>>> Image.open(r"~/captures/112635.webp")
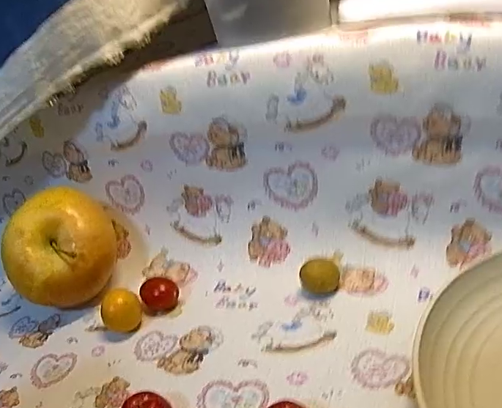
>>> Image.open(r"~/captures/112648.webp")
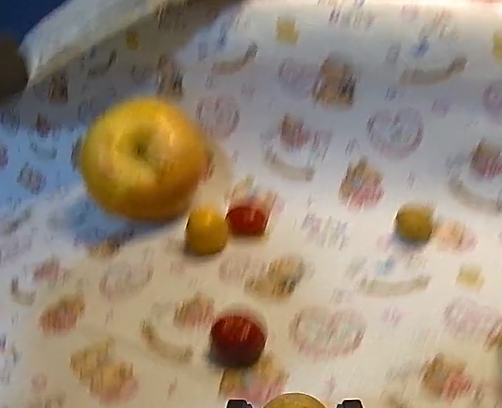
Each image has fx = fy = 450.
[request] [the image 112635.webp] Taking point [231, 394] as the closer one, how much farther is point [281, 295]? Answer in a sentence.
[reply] The additional distance from the camera to point [281, 295], beyond point [231, 394], is 2.7 inches.
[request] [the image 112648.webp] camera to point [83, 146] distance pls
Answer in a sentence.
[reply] The range from the camera to point [83, 146] is 12.0 inches.
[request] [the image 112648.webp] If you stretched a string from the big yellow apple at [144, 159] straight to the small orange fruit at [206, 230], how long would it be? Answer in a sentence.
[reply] Going straight from the big yellow apple at [144, 159] to the small orange fruit at [206, 230] covers 2.7 inches.
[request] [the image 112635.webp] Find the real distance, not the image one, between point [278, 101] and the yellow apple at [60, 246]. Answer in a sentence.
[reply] The distance of point [278, 101] from the yellow apple at [60, 246] is about 6.8 inches.
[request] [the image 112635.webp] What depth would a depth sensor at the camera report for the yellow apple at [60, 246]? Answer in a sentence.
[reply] The yellow apple at [60, 246] is at a depth of 11.5 inches.
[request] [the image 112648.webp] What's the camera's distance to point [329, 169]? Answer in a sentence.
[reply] The camera sees point [329, 169] at a depth of 12.4 inches.
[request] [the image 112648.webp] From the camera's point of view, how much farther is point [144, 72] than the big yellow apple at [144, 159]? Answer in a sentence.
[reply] Relative to the big yellow apple at [144, 159], point [144, 72] is further back by 2.2 inches.
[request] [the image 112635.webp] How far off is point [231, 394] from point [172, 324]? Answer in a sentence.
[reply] As the crow flies, point [172, 324] to point [231, 394] is 3.1 inches.
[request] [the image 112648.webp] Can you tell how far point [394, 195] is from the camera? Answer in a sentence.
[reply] The z-distance from the camera to point [394, 195] is 11.5 inches.
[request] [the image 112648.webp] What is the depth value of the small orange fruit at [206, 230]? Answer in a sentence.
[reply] From the lens, the small orange fruit at [206, 230] is about 10.8 inches away.
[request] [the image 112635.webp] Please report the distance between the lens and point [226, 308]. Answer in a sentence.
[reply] Point [226, 308] has a depth from the camera of 10.9 inches.
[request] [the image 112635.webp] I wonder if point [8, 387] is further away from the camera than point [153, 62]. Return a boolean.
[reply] false
